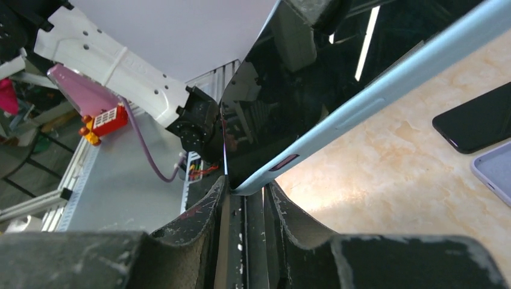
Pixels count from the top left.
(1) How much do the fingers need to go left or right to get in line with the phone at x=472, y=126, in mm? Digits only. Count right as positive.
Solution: 298
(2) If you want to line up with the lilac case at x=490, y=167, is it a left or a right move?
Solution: right
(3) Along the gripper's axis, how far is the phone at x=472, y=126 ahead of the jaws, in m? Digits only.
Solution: 0.164
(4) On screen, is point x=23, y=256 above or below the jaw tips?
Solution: below
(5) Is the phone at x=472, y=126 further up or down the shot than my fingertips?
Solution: up
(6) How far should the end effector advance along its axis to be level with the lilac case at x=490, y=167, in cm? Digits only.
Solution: 10.4
